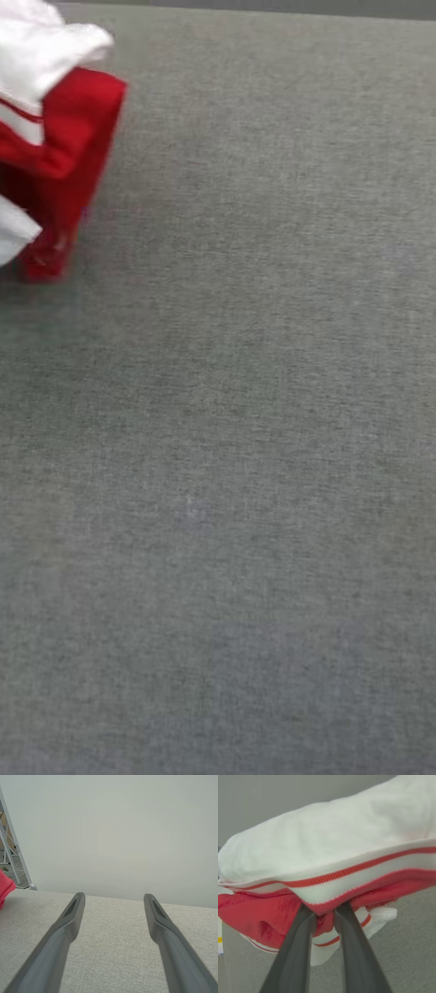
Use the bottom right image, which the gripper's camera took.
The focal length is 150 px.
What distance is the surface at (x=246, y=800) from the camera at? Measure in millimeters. 386 mm
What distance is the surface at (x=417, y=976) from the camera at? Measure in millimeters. 206 mm
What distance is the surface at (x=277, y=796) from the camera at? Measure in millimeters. 411 mm
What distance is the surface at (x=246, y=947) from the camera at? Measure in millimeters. 305 mm
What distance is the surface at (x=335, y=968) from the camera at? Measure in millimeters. 237 mm
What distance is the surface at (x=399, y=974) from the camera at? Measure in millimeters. 213 mm
